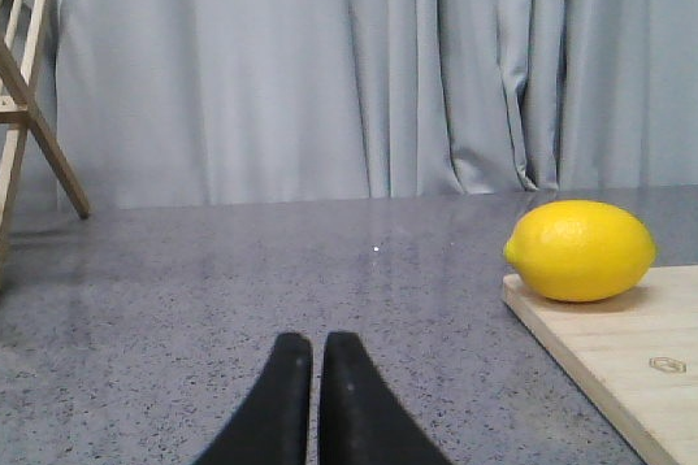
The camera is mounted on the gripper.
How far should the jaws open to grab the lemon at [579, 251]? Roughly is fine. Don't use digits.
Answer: sixty-two millimetres
